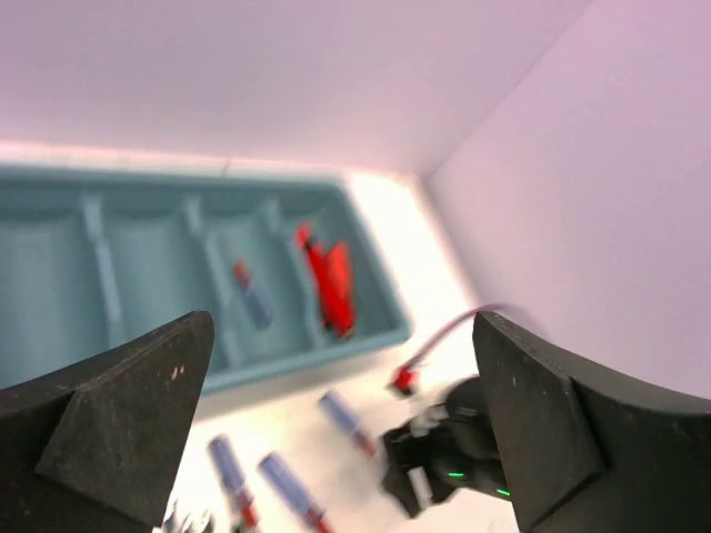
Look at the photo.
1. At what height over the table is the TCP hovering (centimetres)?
41
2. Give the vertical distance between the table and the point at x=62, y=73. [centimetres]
12
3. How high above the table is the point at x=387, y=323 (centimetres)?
7
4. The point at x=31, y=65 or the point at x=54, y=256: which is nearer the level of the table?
point at x=54, y=256
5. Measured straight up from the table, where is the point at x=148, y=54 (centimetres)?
17
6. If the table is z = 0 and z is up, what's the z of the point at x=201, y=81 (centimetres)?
15
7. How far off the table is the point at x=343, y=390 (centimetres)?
0
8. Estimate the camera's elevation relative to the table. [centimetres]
53
